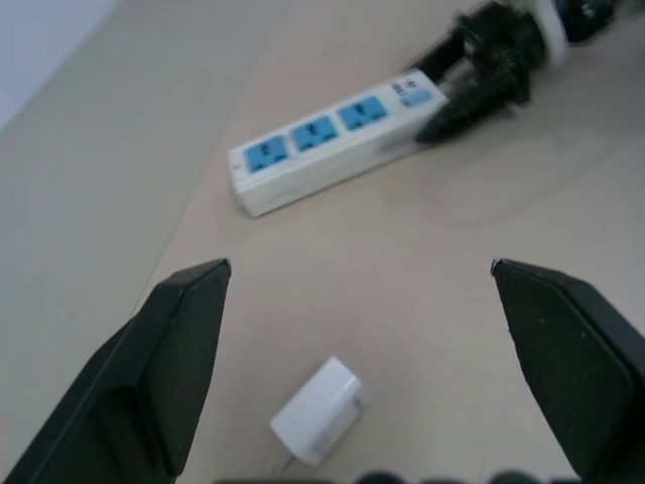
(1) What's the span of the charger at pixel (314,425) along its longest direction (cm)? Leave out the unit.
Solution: 4.7
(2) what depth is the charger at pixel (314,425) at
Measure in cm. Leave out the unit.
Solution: 18.9
